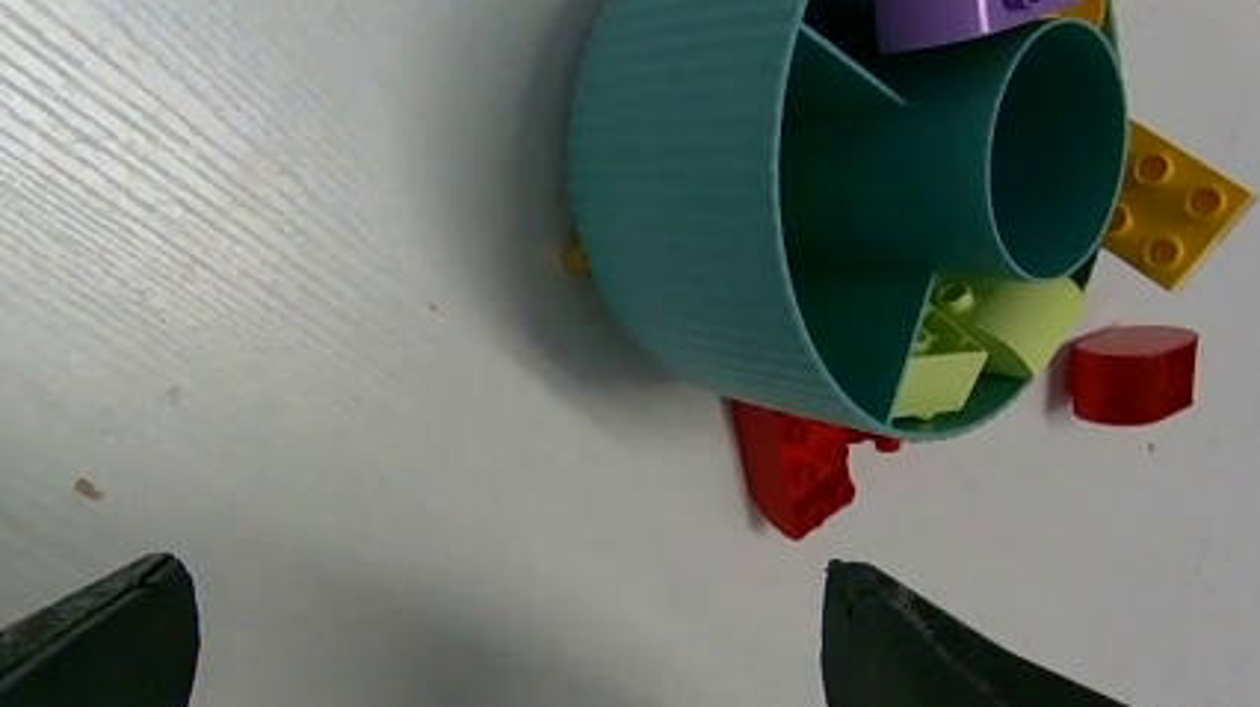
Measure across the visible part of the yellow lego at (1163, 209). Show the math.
Real size: about 3.1 cm
Edges: (1131, 263), (1196, 157)
Apparent size = sqrt((1196 - 1131)^2 + (263 - 157)^2) = 124 px
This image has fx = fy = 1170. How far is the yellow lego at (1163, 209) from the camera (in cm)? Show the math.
Distance = focal length * real size / apparent size = 1170 * 3.1 / 124 = 29.2 cm
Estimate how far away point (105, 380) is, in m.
0.267
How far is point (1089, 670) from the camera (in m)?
0.605
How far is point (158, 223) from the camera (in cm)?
26.7
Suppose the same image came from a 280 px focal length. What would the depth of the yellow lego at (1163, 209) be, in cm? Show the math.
Distance = focal length * real size / apparent size = 280 * 3.1 / 124 = 7.0 cm
